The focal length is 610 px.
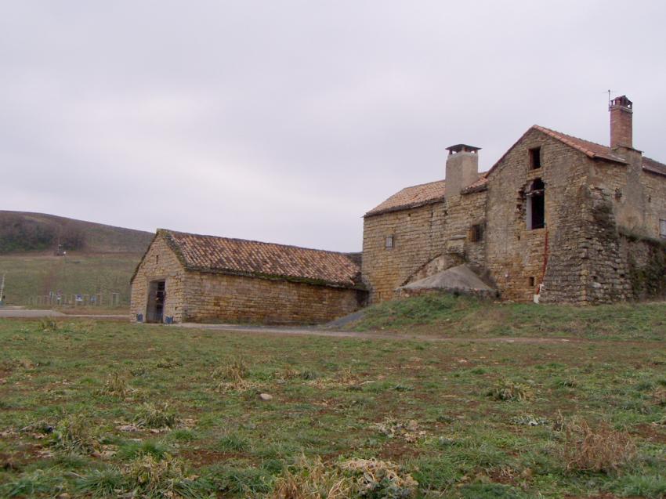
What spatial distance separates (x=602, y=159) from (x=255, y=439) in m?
19.0

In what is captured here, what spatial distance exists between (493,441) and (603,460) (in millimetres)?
1026

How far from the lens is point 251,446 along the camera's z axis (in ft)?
17.0

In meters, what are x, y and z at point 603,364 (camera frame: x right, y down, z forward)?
(4.44, 1.89, 10.09)

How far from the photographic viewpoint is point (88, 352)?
1159 centimetres

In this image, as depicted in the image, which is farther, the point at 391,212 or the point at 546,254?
the point at 391,212

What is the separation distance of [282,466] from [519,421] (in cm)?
281

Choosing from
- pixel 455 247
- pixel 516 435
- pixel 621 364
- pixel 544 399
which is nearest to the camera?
pixel 516 435

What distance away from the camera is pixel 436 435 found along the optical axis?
575cm

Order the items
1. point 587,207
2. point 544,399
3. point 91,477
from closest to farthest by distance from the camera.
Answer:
point 91,477 < point 544,399 < point 587,207

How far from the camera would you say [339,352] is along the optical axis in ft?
40.9

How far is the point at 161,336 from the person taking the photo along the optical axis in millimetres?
15734

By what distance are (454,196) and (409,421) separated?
68.2 ft

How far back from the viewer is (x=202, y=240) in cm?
2769

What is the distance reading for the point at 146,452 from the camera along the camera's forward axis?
4.85m

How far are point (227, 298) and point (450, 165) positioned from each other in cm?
1109

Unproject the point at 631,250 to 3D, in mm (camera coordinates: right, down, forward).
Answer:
(10374, 27, 21328)

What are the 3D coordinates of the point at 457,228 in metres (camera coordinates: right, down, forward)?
(5.22, -0.88, 25.67)

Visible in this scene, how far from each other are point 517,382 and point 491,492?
4.34m

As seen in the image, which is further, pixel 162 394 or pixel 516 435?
pixel 162 394

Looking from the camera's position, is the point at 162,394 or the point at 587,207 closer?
the point at 162,394

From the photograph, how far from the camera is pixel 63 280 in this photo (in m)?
62.5

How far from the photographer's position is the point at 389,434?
5.73 meters
